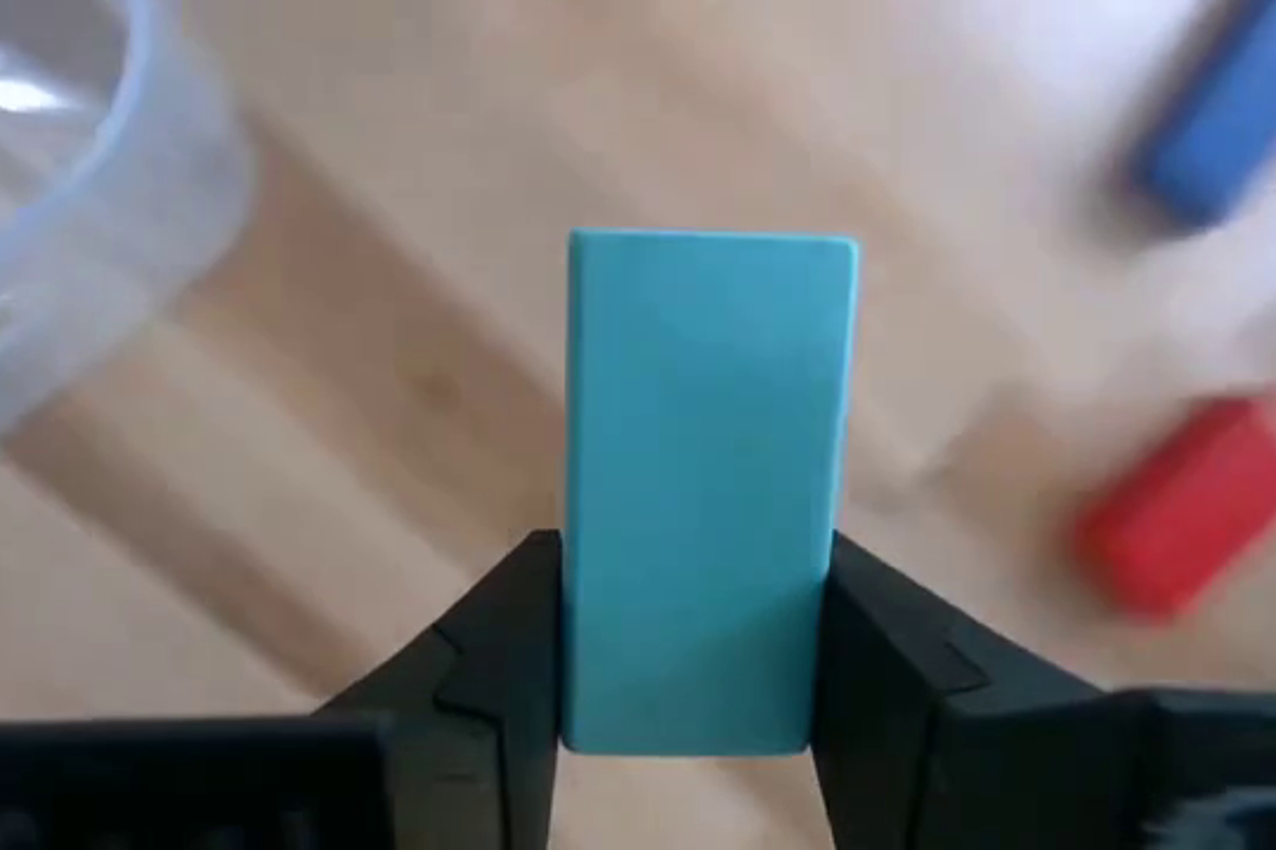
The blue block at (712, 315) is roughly 2.9cm across.
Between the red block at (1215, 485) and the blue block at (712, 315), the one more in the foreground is the blue block.
